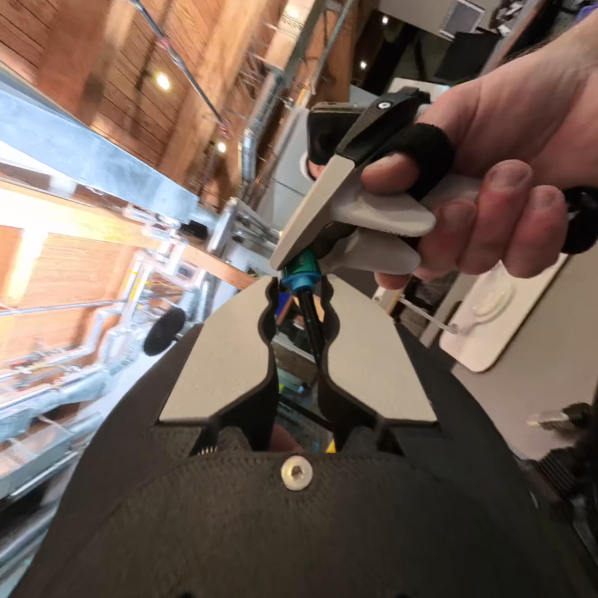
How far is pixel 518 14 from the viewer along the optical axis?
177.1cm

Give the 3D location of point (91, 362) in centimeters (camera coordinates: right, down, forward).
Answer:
(-255.1, 78.0, 308.8)

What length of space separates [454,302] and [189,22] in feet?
12.088

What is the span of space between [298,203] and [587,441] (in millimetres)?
4892

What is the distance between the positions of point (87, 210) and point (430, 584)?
2642mm

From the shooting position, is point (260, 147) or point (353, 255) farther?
point (260, 147)

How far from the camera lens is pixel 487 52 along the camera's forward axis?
84.95 inches

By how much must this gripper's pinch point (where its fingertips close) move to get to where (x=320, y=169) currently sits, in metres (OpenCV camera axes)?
(0.034, -0.190, 0.246)

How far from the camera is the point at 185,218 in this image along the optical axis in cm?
258.0

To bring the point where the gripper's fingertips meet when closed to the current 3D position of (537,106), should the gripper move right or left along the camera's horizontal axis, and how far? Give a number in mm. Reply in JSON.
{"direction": "right", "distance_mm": 110}

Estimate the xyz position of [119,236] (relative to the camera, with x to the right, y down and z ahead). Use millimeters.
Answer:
(-1650, -576, 2302)

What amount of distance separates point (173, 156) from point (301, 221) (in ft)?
11.798

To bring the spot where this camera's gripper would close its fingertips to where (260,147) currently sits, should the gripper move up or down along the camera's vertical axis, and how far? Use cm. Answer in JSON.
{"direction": "up", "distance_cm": 249.7}

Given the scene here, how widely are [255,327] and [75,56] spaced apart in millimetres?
2739

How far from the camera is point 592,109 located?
0.365 ft

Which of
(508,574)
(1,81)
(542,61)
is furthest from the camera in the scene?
(1,81)

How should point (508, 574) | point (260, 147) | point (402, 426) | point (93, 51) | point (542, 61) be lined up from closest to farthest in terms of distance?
1. point (508, 574)
2. point (402, 426)
3. point (542, 61)
4. point (93, 51)
5. point (260, 147)

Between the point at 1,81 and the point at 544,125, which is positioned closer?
the point at 544,125

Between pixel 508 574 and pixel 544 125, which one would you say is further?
pixel 544 125

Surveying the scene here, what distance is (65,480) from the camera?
3.527 metres

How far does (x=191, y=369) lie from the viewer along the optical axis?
75 mm

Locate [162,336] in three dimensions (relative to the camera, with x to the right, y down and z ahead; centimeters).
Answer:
(-99.3, 27.0, 182.1)

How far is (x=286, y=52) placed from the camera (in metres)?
2.876

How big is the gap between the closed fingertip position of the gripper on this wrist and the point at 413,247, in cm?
7.1

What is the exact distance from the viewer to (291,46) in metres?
2.858

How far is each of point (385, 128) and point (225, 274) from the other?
294.8 centimetres

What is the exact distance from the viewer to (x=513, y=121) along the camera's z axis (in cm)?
11.9
